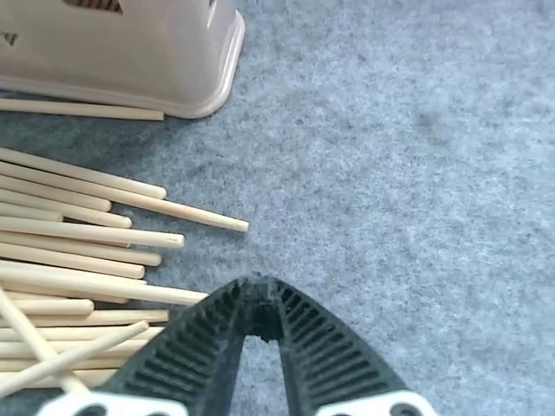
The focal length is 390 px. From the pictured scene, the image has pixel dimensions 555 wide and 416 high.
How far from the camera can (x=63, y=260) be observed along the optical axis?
154 millimetres

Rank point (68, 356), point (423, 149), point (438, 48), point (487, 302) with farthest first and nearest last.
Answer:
point (438, 48)
point (423, 149)
point (487, 302)
point (68, 356)

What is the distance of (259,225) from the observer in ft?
0.558

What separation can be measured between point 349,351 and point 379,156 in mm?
113

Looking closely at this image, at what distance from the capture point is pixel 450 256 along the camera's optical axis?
6.62 inches

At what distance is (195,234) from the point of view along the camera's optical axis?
0.167 meters

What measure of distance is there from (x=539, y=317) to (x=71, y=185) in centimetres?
20.3

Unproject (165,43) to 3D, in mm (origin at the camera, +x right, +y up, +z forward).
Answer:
(-47, 63, 149)

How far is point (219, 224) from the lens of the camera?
16.6 centimetres

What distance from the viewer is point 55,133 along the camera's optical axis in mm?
183

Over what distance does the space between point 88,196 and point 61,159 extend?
1.05 inches

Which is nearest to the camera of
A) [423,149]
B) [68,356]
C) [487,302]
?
[68,356]

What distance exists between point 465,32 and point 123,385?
230 mm

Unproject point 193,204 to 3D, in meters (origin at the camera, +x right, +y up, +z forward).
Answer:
(-0.041, 0.002, 0.172)

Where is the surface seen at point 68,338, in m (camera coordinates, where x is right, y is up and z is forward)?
(-0.080, -0.047, 0.143)

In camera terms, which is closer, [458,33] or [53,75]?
[53,75]

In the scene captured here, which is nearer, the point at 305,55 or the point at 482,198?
the point at 482,198

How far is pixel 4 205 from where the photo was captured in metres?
0.161

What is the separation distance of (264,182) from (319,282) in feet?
0.167

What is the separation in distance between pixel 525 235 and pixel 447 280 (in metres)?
0.042

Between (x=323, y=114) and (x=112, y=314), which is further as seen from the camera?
(x=323, y=114)

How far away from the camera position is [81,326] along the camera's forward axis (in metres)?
0.148

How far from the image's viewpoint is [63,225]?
0.517 ft
